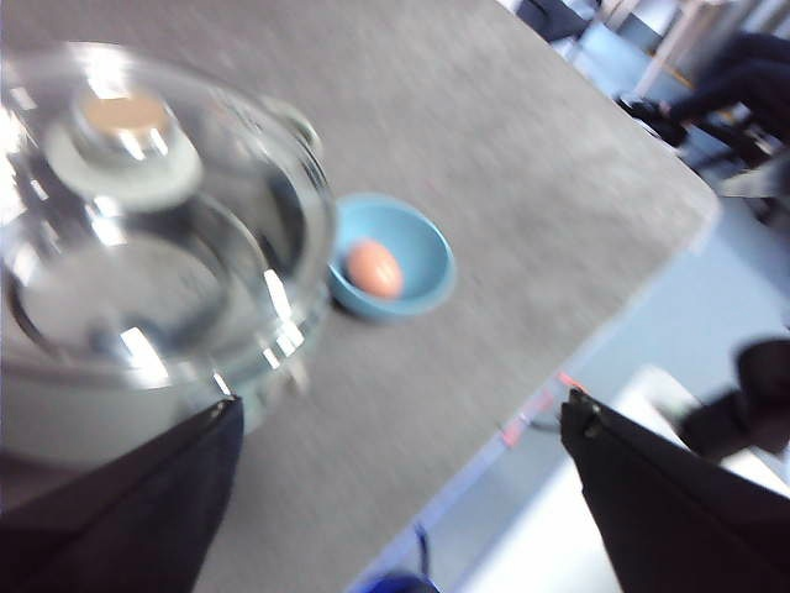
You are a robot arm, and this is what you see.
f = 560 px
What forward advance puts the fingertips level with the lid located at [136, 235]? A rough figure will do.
around 29 cm
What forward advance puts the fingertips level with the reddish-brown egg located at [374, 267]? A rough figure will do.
around 34 cm
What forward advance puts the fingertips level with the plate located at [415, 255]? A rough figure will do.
around 38 cm
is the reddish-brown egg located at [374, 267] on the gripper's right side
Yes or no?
no
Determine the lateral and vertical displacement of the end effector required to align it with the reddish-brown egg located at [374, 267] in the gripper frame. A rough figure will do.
left: 3 cm, down: 7 cm
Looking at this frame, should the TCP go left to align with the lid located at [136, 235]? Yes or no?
yes
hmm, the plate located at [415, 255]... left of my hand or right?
right
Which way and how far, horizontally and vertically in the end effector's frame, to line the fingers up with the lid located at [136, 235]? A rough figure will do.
left: 20 cm, down: 3 cm
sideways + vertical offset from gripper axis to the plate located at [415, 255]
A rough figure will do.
right: 1 cm, down: 7 cm
